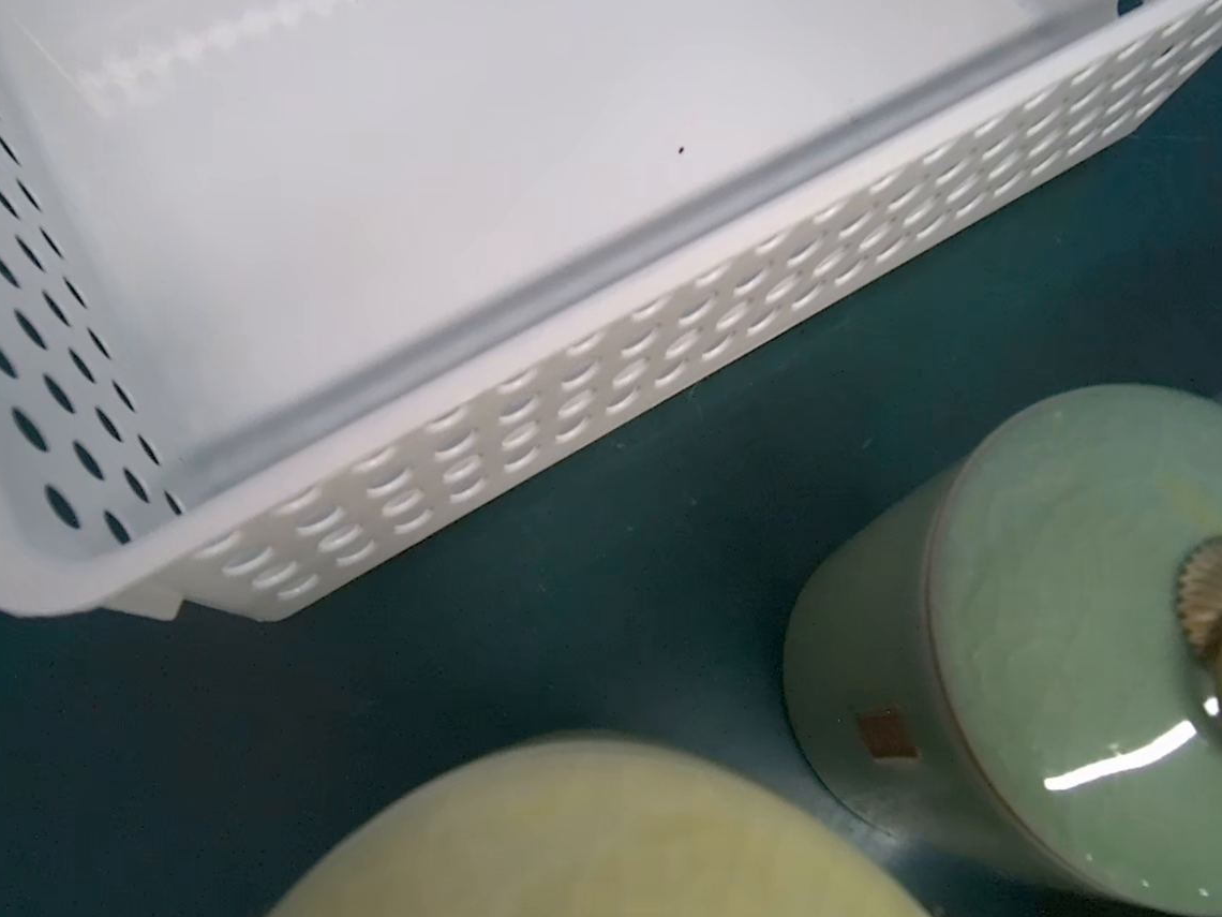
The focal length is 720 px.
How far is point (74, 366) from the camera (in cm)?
15.9
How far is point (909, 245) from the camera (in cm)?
19.7
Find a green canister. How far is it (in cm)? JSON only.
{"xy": [1099, 675], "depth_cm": 10.5}
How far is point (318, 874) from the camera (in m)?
0.06
